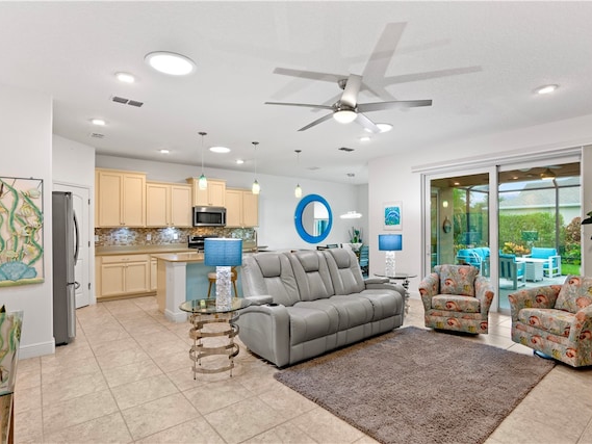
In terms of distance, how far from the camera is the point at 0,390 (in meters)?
0.98

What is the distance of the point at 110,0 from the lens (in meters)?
2.07

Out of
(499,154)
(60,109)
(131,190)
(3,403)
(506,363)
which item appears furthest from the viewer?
(131,190)

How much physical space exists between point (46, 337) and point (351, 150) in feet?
16.3

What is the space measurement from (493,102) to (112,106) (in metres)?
4.27

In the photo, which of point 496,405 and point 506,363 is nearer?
point 496,405

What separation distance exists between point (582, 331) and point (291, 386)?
8.54 ft

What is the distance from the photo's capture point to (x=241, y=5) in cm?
209

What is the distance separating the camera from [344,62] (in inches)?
110

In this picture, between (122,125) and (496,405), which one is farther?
(122,125)

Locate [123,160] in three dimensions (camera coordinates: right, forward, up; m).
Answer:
(-3.33, 6.61, 1.18)

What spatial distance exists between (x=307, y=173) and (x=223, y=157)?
250 centimetres

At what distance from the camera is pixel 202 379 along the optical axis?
2956 mm

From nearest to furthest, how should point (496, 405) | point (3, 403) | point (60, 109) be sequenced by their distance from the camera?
point (3, 403)
point (496, 405)
point (60, 109)

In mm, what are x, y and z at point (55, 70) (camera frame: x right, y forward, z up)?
(-2101, 3006, 1329)

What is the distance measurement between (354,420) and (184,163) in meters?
6.23

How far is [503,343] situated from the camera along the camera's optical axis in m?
3.77

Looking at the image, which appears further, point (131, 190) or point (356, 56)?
point (131, 190)

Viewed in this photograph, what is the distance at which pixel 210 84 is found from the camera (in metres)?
3.28

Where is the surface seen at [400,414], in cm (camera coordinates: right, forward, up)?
(73, 236, -134)

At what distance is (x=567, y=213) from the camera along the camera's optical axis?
4508 mm

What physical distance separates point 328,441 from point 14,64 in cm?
381

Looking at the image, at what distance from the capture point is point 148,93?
3505 millimetres
